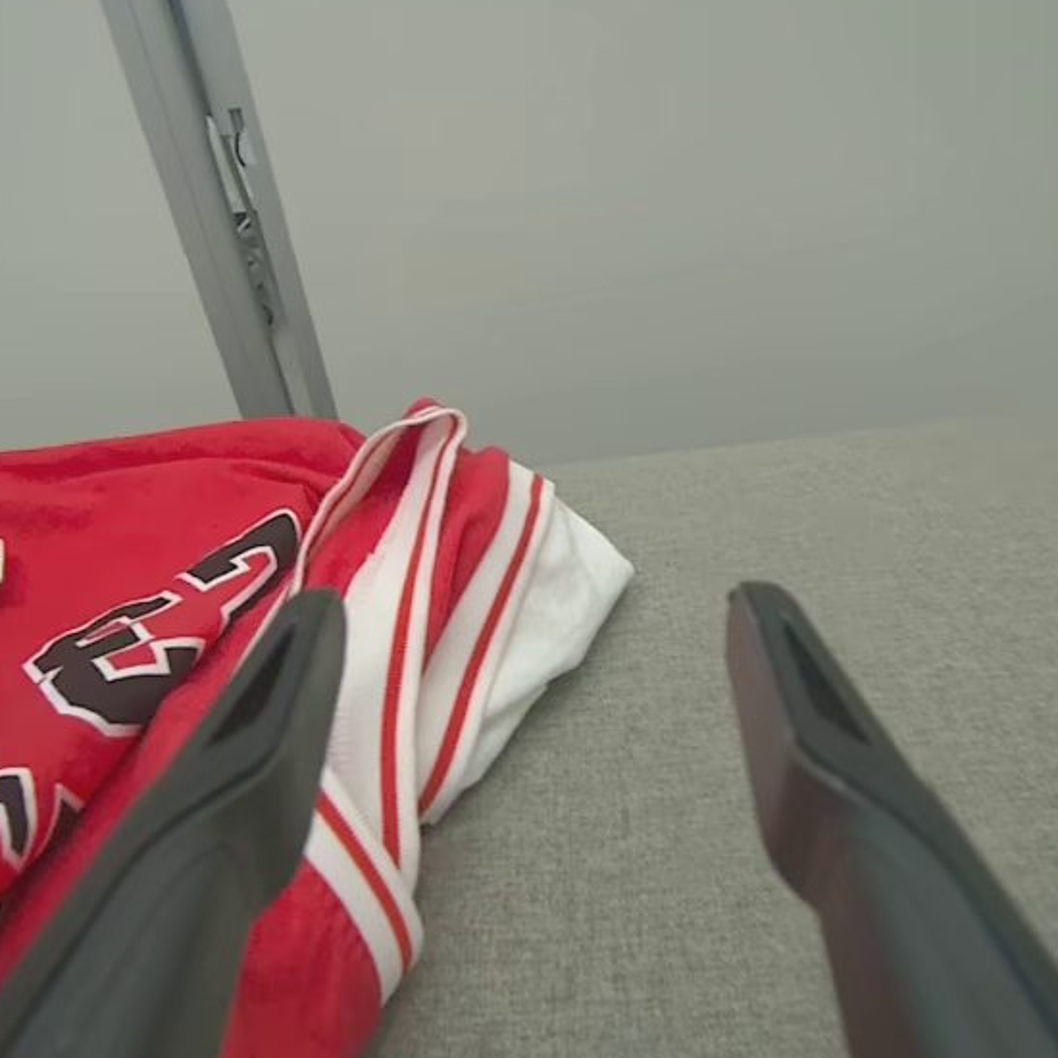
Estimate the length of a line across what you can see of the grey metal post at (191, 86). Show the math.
Real size ≈ 7.2 cm
Endpoints: (135, 102), (244, 73)
Size in the image = √((244 − 135)² + (102 − 73)²) = 113 px
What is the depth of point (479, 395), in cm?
68.0
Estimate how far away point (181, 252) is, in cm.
63.6
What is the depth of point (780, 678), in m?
0.088
